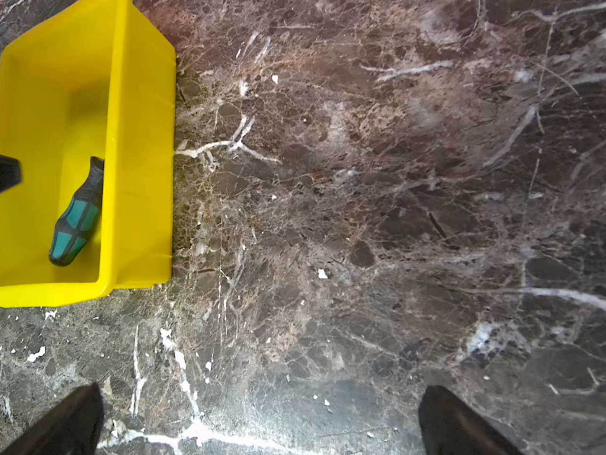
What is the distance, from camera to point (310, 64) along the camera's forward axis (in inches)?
10.23

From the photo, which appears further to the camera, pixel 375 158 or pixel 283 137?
pixel 283 137

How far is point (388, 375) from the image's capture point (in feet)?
0.703

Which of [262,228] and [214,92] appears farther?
[214,92]

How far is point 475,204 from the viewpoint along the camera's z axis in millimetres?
213

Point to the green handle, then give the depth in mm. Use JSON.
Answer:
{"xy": [79, 216], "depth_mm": 268}

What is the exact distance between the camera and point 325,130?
9.80 inches

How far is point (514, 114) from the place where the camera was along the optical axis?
0.701 feet

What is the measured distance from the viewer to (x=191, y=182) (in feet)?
0.917

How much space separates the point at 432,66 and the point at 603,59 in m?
0.086

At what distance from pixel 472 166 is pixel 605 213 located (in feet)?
0.213

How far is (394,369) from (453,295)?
55 millimetres

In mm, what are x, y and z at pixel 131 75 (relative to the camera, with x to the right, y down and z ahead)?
(-136, -112, 231)

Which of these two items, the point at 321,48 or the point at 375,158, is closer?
the point at 375,158

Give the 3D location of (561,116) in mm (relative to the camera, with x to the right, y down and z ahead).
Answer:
(147, -60, 207)

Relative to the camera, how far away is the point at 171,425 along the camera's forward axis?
9.98 inches

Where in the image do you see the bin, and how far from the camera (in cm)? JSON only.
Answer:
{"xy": [140, 171], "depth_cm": 23.7}

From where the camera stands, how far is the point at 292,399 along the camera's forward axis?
0.229 metres

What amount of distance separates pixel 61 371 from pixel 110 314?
84 mm
